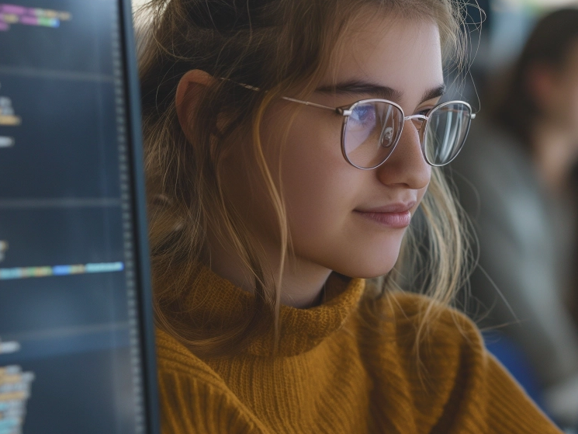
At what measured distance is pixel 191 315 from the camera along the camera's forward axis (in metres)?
0.93

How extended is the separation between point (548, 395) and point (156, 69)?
192 cm

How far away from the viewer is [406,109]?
90 cm

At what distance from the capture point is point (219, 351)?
3.00 ft

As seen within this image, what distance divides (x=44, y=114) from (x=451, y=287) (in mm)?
723

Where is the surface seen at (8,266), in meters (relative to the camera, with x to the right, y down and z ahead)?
(-0.19, 0.03, 0.61)

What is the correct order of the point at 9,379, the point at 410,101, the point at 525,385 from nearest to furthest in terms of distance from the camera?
the point at 9,379
the point at 410,101
the point at 525,385

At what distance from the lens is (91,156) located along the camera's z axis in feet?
2.11

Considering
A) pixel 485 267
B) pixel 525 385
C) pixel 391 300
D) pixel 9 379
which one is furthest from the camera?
pixel 485 267

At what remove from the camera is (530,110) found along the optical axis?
8.94 feet

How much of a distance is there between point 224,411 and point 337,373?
0.79 ft

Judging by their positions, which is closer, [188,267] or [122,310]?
[122,310]

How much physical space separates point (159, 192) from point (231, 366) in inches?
8.5

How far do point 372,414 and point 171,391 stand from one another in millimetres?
333

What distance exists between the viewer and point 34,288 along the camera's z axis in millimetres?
617

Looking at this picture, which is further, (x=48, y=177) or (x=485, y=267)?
(x=485, y=267)

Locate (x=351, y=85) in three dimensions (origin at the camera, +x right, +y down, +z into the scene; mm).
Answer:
(64, -134, 879)

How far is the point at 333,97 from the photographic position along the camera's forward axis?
2.90ft

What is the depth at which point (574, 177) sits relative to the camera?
2.88m

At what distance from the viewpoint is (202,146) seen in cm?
96

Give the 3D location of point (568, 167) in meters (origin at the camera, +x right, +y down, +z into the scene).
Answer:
(0.94, -0.17, 2.84)

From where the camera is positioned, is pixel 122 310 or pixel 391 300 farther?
pixel 391 300

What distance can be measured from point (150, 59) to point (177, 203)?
0.18m
